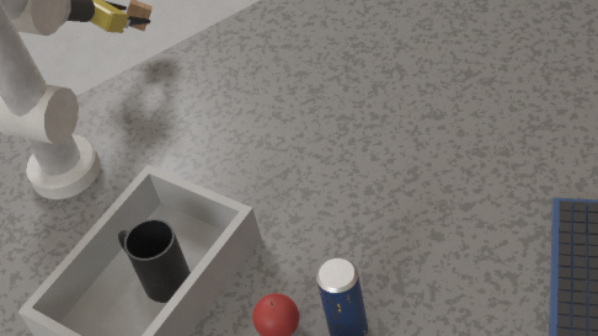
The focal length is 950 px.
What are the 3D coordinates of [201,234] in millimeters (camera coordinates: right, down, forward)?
(-150, 101, 1450)

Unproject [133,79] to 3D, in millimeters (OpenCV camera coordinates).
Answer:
(-302, -161, 1717)

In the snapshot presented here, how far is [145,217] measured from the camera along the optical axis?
1.482 m

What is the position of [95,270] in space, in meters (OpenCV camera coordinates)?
(-0.305, 0.153, 1.414)

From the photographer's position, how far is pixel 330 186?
4.851ft

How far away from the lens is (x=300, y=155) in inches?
60.26

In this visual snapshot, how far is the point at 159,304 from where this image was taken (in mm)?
1375

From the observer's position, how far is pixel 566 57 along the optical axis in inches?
62.43

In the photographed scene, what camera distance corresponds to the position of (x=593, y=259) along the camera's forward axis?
4.279 ft

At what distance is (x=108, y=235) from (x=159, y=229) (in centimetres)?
10.2

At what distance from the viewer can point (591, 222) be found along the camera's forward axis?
1.344 metres

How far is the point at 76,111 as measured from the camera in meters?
1.493

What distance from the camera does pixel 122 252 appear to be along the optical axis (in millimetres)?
1449
